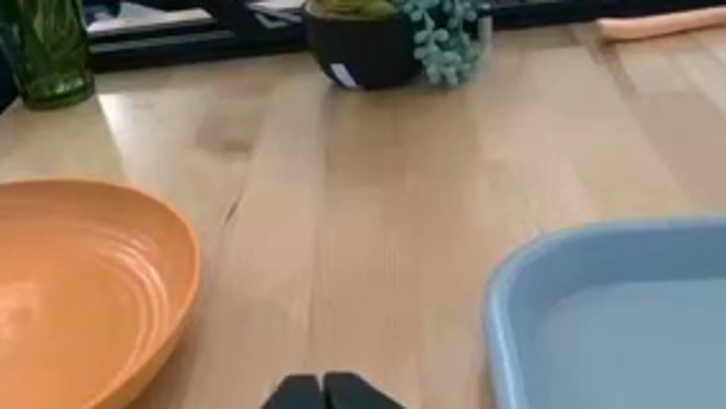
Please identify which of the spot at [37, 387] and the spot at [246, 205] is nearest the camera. spot at [37, 387]
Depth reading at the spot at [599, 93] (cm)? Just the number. 58.3
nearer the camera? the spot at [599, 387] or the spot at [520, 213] spot at [599, 387]
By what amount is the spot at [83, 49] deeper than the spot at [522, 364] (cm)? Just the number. 37.0
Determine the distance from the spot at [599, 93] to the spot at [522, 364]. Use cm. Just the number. 30.6
